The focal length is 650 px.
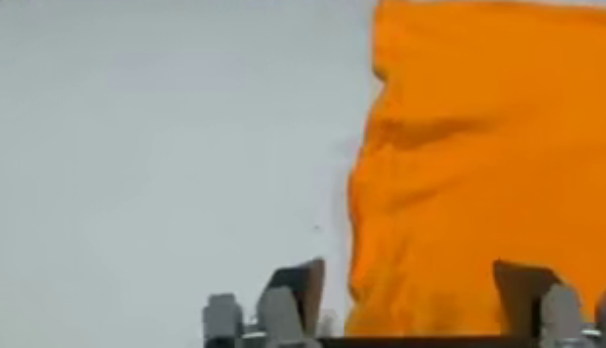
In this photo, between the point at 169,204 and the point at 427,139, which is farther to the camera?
the point at 427,139

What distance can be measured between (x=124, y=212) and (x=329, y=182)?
9.6cm

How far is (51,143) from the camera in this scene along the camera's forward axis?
1.203ft

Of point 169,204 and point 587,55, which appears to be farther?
point 587,55

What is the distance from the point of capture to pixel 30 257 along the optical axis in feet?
0.919

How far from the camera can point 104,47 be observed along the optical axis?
1.650 feet

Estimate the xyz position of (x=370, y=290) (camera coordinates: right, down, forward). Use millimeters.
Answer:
(25, 42, 238)

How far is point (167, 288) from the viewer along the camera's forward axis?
10.18 inches

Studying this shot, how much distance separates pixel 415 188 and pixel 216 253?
98 millimetres

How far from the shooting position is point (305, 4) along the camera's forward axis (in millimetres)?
597

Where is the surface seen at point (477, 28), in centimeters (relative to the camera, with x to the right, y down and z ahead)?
(14.4, -11.9, 51.2)

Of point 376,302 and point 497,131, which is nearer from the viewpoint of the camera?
point 376,302

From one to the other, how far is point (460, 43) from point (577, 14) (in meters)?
0.139

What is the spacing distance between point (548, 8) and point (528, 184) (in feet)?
0.977

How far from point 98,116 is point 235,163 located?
10.4 centimetres

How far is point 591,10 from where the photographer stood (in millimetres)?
531

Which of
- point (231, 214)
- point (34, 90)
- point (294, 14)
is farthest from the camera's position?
point (294, 14)

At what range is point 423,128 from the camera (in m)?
0.354

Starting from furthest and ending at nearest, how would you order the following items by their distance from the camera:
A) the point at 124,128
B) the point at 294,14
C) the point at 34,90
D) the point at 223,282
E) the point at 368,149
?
the point at 294,14, the point at 34,90, the point at 124,128, the point at 368,149, the point at 223,282

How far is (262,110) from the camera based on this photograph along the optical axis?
0.397 m

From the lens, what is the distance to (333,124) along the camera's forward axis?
37.8 centimetres

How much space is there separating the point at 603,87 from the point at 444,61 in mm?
110

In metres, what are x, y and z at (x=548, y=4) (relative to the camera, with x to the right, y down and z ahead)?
(0.220, -0.151, 0.551)
